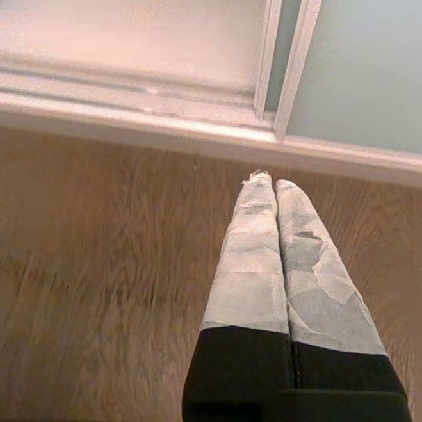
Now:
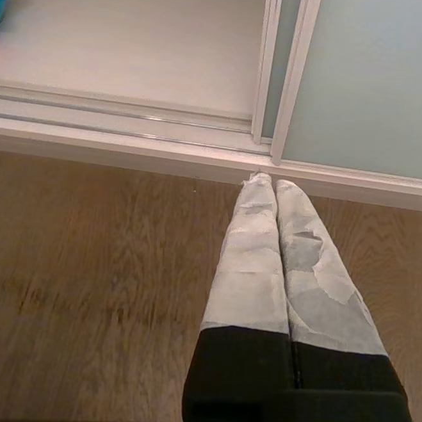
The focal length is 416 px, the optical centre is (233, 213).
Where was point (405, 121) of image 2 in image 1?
[419, 96]
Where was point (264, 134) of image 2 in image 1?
[267, 108]
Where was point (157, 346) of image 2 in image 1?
[157, 328]
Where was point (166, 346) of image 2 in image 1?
[166, 327]
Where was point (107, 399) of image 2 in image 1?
[108, 381]
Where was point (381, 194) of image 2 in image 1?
[390, 172]
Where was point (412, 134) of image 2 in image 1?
out of view
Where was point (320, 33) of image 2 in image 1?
[330, 0]
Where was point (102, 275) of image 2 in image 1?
[100, 255]
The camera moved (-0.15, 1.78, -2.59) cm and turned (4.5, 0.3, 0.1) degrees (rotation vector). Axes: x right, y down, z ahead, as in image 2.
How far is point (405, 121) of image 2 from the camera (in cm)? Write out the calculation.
In image 1: (419, 96)
Lens distortion: small
Without the rotation = (419, 96) rotated by (-4.5, -0.3, -0.1) degrees = (413, 130)
Parallax in y = 130 - 121 = 9 px, too small to triangulate
Depth by eye: about 57.1 cm
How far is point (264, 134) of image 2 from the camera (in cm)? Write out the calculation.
In image 1: (267, 108)
Lens distortion: small
Without the rotation = (267, 108) rotated by (-4.5, -0.3, -0.1) degrees = (264, 142)
Parallax in y = 142 - 134 = 8 px, too small to triangulate
Depth by eye: about 69.6 cm
